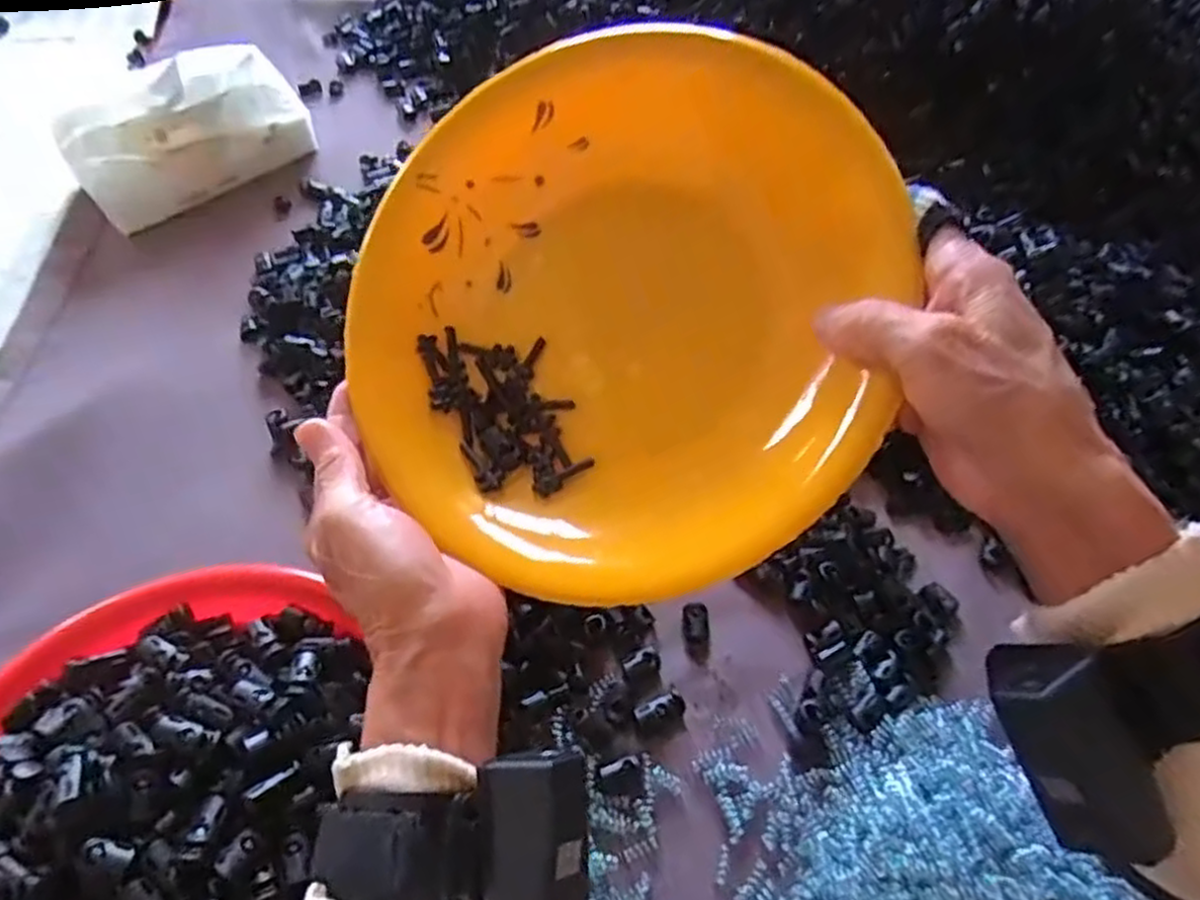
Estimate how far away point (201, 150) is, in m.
0.528
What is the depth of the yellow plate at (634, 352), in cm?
32.5
